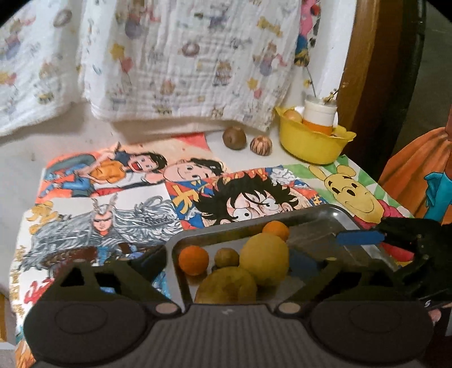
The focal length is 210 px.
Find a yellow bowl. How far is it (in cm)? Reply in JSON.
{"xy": [314, 147], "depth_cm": 45.1}
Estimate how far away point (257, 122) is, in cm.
51.4
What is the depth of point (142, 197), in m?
0.309
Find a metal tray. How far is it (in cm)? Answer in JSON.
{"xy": [314, 226], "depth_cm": 31.5}
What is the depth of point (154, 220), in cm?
28.0
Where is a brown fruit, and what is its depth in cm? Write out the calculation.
Pixel: (234, 138)
Edge pixels: (222, 138), (246, 138)
Span in the image = 246 - 222 = 24 px
True span ≈ 5.7 cm
Depth = focal length × true span / span in the image = 210 × 5.7 / 24 = 49.9 cm
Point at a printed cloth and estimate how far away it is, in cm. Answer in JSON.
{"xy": [140, 59], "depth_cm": 28.7}
